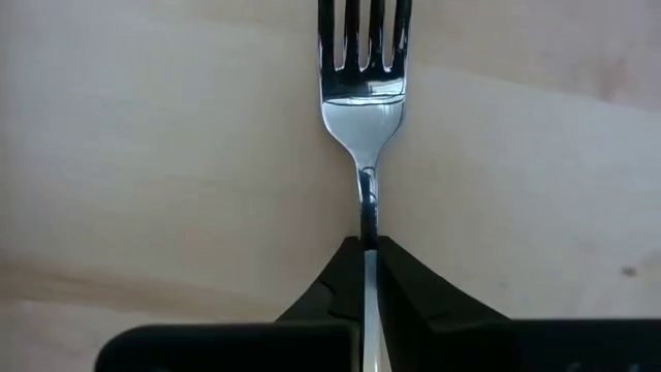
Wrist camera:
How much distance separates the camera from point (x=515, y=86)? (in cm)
~10.7 centimeters
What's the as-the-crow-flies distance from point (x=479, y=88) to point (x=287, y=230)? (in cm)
~7.7 centimeters
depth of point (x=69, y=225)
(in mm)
~103 millimeters
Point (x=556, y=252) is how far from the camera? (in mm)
~120 millimeters
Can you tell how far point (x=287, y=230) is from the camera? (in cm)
~10.9 centimeters
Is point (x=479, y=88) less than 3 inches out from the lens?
no
